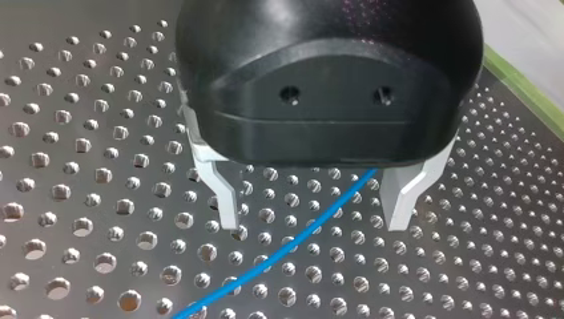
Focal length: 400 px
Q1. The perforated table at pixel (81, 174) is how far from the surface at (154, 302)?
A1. around 2.7 inches

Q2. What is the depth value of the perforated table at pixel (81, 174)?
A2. around 7.5 inches

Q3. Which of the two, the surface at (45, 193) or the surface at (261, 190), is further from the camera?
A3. the surface at (261, 190)

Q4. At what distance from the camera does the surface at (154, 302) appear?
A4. around 6.9 inches

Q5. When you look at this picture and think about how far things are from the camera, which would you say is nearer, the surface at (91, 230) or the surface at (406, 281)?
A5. the surface at (91, 230)

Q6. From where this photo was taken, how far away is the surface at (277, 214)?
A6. around 8.6 inches

